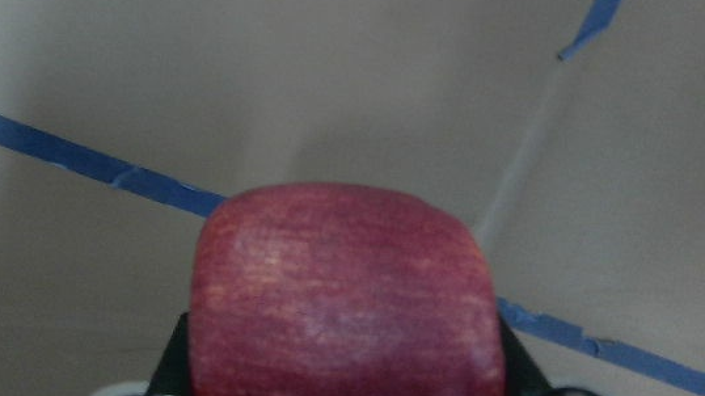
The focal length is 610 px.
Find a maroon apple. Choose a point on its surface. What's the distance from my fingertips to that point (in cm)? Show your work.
Where the fingertips would meet: at (336, 337), depth ≈ 16.0 cm
Maroon apple: at (342, 310), depth ≈ 13.2 cm
Ahead = object depth - fingertip depth = 13.2 - 16.0 = -2.8 cm
Right of the fingertips ≈ -0.1 cm
Down from the fingertips ≈ -1.6 cm
Total distance = sqrt(ahead^2 + right^2 + down^2) = sqrt((-2.8)^2 + (-0.1)^2 + (-1.6)^2) = 3.2 cm
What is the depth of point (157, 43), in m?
0.211
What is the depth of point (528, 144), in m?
0.231
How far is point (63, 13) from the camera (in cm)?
20.7
